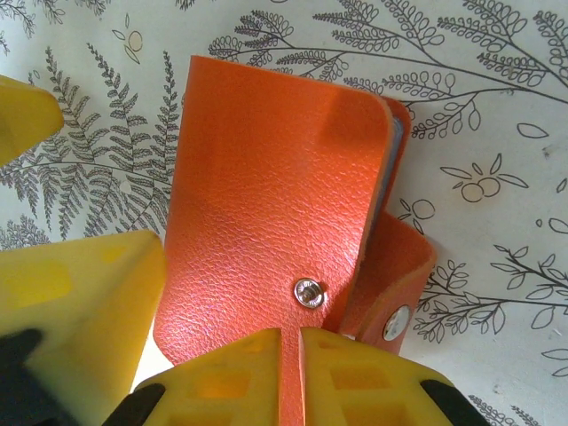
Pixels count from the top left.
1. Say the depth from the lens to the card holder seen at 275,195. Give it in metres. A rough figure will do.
Around 0.09 m.
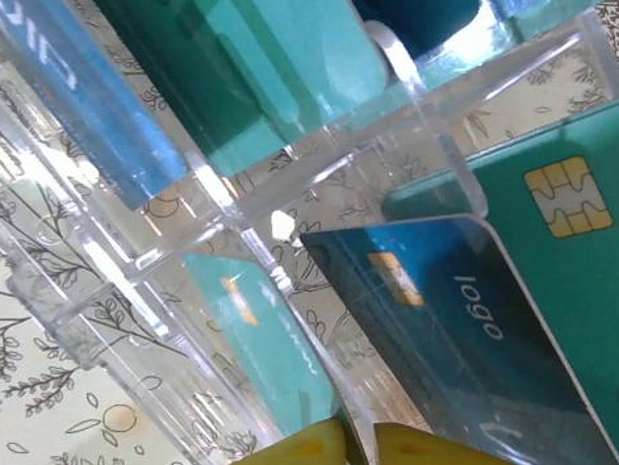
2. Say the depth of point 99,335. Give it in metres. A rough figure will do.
Around 0.15 m.
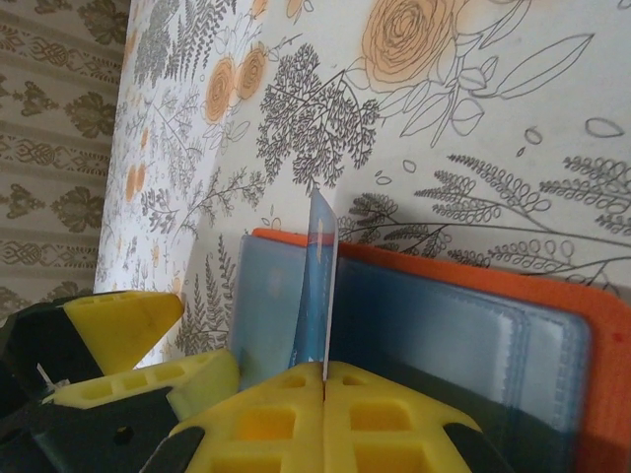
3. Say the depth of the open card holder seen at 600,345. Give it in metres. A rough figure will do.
Around 0.07 m.
